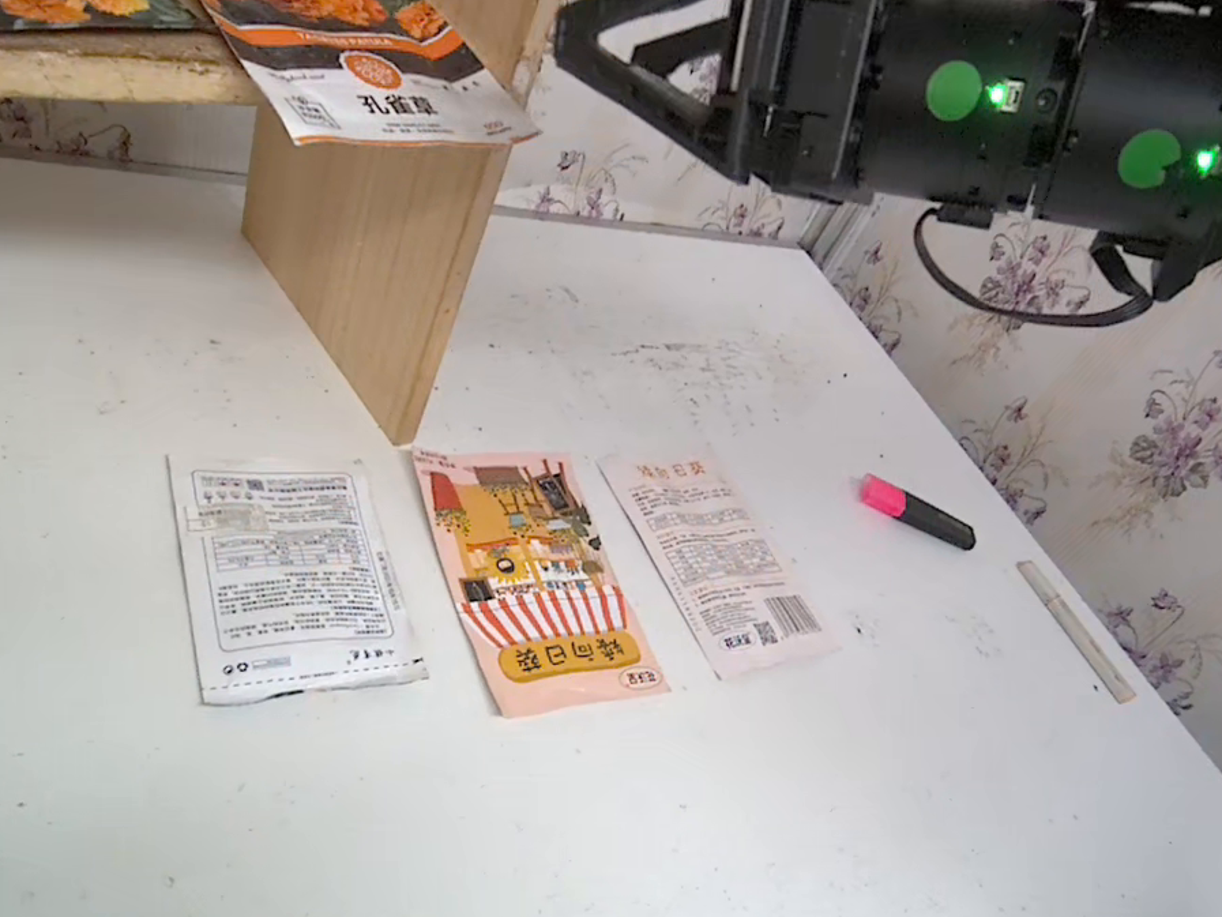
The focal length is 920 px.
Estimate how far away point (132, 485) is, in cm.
46.3
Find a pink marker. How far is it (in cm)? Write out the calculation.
Position in the image: (905, 507)
Edges: (861, 485), (974, 542)
Apparent size = sqrt((974 - 861)^2 + (542 - 485)^2) = 127 px
Physical size ≈ 10.7 cm
Distance = focal length * physical size / apparent size = 920 * 10.7 / 127 = 77.5 cm
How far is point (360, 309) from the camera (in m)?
0.54
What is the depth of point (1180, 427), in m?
0.80
